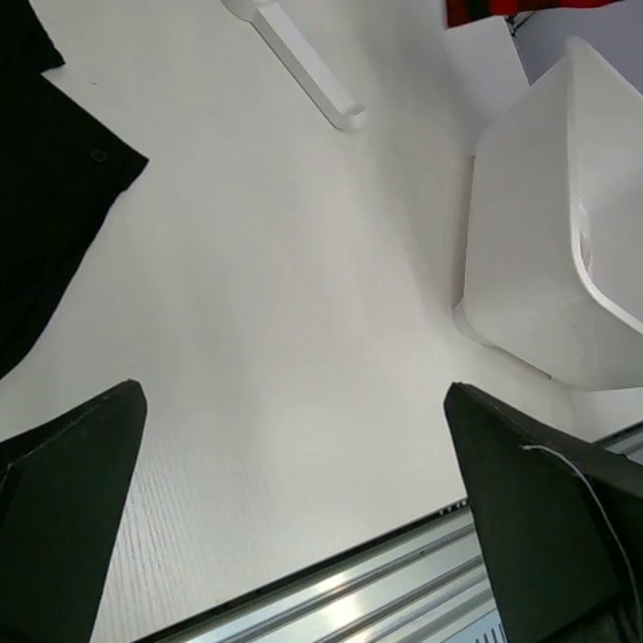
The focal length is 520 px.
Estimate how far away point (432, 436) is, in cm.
51.5
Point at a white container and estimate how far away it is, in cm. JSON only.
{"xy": [619, 314], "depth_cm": 44.4}
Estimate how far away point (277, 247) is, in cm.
48.7
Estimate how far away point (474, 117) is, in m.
0.734
